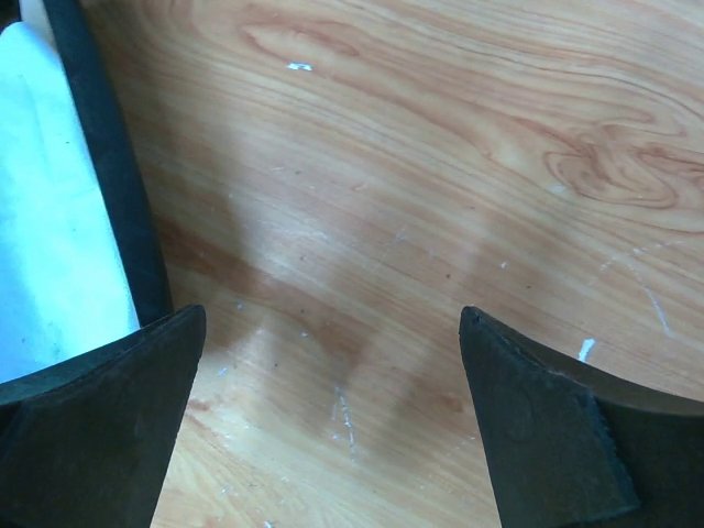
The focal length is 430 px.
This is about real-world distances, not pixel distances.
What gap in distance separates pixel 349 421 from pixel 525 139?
12.7 cm

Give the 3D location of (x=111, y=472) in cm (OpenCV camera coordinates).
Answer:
(-5.1, 4.6, 9.2)

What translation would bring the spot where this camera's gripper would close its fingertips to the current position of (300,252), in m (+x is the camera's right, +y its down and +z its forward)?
(-0.013, -0.023, 0.022)

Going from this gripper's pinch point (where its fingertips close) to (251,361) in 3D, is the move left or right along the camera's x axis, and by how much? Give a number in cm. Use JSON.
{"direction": "left", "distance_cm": 3.4}

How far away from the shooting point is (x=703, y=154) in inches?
5.68

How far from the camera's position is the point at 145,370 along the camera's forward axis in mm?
107

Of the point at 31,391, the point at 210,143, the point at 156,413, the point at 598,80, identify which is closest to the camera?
the point at 31,391

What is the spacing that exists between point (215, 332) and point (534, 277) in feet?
0.42

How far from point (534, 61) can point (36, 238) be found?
20.0 centimetres

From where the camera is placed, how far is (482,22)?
6.04 inches

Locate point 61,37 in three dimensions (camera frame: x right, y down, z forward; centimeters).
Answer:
(-10.1, -7.8, 14.8)

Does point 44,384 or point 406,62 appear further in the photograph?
point 406,62

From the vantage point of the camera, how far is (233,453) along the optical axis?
18.2 cm

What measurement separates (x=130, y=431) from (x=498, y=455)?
0.09 meters

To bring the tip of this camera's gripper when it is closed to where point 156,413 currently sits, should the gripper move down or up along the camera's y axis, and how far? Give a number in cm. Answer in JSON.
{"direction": "down", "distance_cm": 2.1}

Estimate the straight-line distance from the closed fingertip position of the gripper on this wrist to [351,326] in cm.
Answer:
2.3

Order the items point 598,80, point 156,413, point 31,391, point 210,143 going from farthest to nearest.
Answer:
point 210,143, point 598,80, point 156,413, point 31,391

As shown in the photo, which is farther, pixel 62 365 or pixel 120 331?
pixel 120 331

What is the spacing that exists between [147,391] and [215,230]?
83 millimetres

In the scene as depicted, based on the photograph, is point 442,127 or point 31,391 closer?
point 31,391

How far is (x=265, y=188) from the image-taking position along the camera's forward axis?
17.2cm

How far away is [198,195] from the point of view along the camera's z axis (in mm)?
177

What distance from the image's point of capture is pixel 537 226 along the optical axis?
0.509 feet

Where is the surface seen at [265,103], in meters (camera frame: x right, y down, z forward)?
(-0.033, -0.063, 0.170)

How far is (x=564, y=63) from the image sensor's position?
0.491ft

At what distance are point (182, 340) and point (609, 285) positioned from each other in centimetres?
14.7

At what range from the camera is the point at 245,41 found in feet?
0.56
